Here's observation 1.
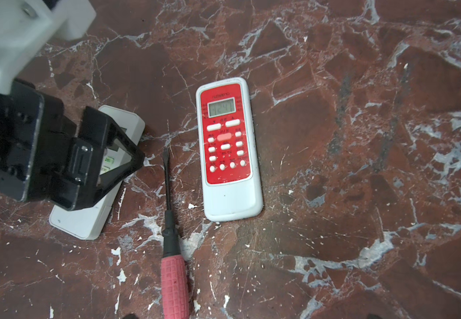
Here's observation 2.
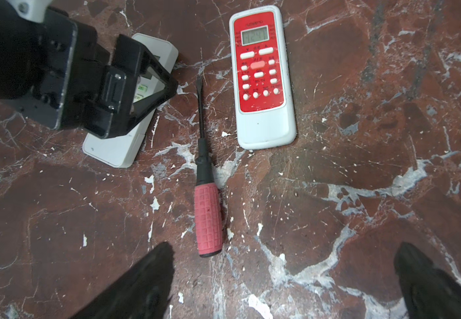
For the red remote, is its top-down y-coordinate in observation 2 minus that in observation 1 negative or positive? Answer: Negative
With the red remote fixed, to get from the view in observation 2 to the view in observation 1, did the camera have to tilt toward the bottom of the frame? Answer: No
